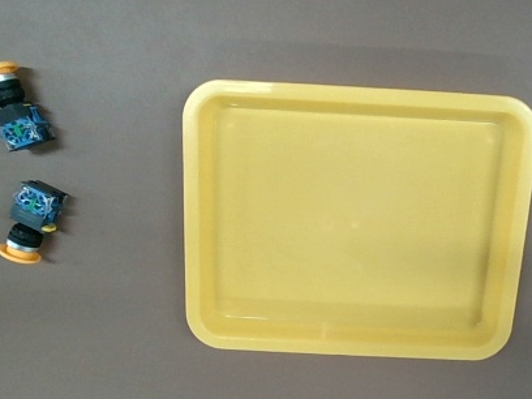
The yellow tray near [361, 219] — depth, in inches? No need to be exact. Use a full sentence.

The distance from the camera to the yellow tray near [361, 219] is 20 inches.

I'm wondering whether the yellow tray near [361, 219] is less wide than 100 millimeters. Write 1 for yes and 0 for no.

0

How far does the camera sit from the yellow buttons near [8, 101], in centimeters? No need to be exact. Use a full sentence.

Seen from the camera, the yellow buttons near [8, 101] lies at a depth of 46 centimeters.

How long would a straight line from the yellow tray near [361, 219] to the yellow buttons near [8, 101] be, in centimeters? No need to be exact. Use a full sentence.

The straight-line distance between the yellow tray near [361, 219] and the yellow buttons near [8, 101] is 35 centimeters.

